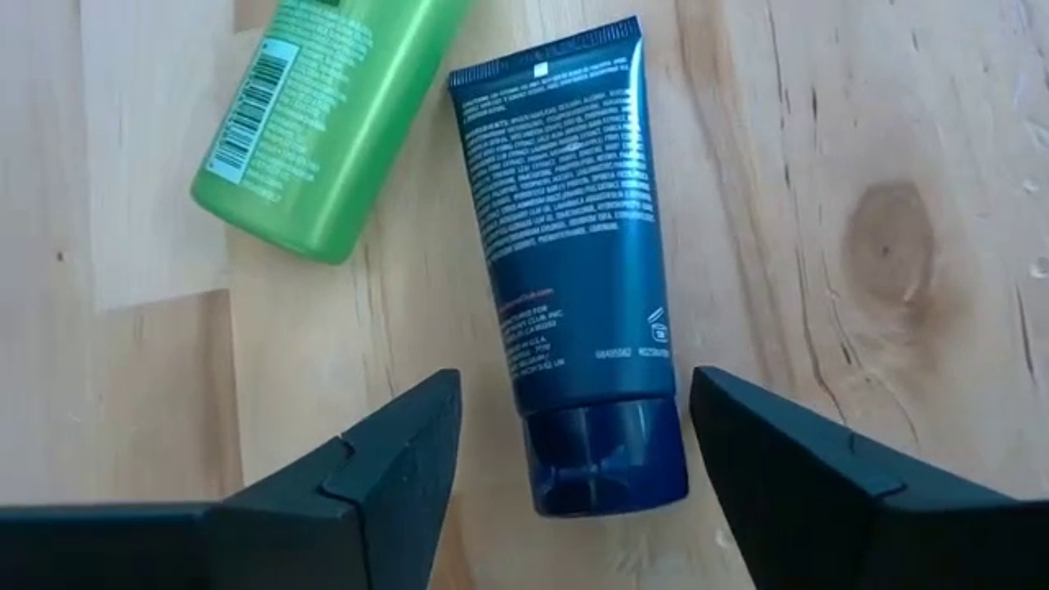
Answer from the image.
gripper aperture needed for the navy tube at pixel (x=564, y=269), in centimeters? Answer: Approximately 3cm.
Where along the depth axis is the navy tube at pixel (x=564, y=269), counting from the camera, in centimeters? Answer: Estimated at 10cm.
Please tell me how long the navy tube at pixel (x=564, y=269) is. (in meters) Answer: That's around 0.10m.
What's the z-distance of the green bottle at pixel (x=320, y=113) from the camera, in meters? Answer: About 0.11m.
